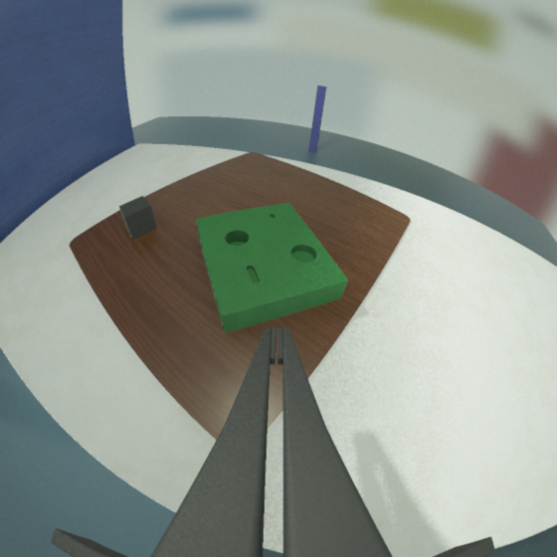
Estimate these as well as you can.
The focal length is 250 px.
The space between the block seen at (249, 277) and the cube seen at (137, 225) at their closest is 62 millimetres.
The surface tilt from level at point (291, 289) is 1°.
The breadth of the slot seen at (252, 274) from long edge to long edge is 7 millimetres.
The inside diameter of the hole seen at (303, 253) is 24 millimetres.
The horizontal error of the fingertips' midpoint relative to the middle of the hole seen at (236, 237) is 129 millimetres.
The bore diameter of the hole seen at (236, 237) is 23 millimetres.
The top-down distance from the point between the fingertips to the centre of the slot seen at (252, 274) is 79 millimetres.
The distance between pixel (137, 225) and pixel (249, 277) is 163 millimetres.
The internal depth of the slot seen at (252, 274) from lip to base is 4 millimetres.
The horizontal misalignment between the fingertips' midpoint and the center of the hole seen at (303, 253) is 110 millimetres.
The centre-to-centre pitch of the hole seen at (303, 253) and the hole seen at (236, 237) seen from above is 66 millimetres.
